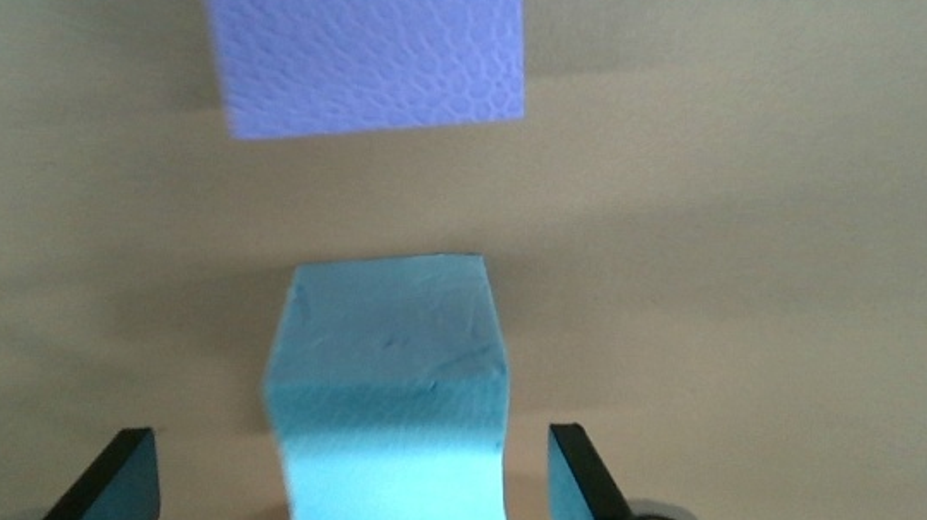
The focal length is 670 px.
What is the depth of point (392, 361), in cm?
17.0
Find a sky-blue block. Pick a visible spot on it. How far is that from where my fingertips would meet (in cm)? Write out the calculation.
Where the fingertips would meet: pixel (353, 438), depth ≈ 16.4 cm
Sky-blue block: pixel (387, 369), depth ≈ 16.7 cm
Ahead = object depth − fingertip depth = 16.7 − 16.4 = 0.3 cm
Right of the fingertips ≈ 0.8 cm
Down from the fingertips ≈ -1.6 cm
Straight-line distance = √(ahead² + right² + down²) = √(0.3² + 0.8² + (-1.6)²) = 1.8 cm
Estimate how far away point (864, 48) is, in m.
0.19
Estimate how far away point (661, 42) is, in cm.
18.6
